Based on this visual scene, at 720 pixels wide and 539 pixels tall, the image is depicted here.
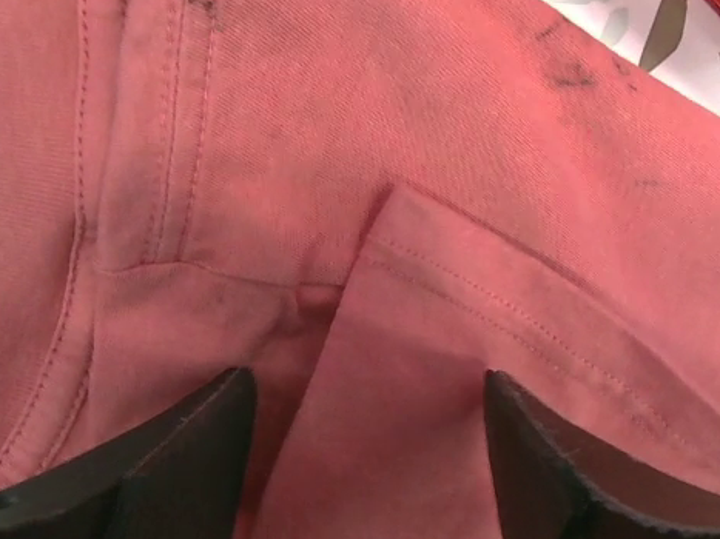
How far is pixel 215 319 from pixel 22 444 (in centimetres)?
5.2

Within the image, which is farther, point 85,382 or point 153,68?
point 85,382

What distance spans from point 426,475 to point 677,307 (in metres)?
0.094

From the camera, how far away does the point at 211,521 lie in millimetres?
111

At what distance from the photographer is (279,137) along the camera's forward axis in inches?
5.28

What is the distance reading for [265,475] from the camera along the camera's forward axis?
155mm

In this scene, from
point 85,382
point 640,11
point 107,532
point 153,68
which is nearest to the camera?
point 107,532

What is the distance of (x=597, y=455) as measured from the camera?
0.088 metres

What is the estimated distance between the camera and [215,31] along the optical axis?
12.1 cm

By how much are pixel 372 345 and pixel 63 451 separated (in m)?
0.076

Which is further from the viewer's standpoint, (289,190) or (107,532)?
(289,190)

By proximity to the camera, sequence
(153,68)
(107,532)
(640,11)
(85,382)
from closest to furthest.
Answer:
(107,532), (153,68), (85,382), (640,11)

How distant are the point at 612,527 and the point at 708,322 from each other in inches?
5.92

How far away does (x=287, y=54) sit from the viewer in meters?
0.128

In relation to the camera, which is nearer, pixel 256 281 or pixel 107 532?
pixel 107 532

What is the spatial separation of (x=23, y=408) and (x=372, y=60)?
110mm

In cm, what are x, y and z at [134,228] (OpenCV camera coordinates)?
(-4.7, -0.8, 12.9)

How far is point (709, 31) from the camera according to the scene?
16.7 centimetres

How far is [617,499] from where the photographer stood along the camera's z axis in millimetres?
69

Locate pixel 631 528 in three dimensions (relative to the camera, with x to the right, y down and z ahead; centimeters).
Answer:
(2.6, 2.5, 5.4)

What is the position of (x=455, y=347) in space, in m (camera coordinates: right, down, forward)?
(0.025, 0.020, 0.152)

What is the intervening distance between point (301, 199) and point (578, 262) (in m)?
0.077

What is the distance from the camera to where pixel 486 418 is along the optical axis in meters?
0.136
